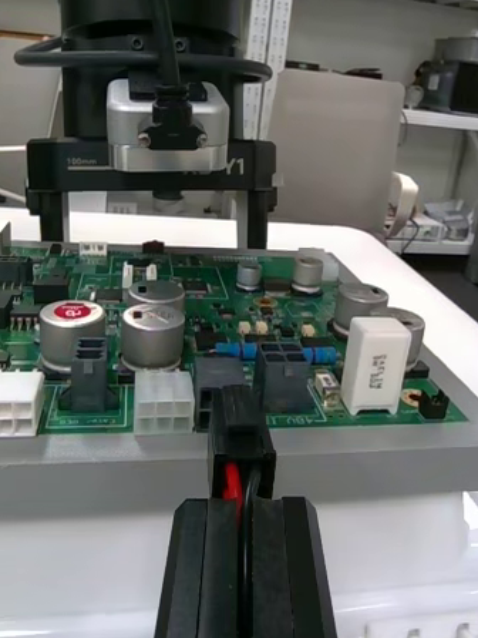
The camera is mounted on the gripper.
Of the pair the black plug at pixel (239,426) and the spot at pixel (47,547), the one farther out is the spot at pixel (47,547).
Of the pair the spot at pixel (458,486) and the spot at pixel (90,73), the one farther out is the spot at pixel (90,73).
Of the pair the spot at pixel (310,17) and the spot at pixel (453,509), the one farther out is the spot at pixel (310,17).
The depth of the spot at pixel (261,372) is 6 inches.
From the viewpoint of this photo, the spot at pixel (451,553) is 6 inches away.
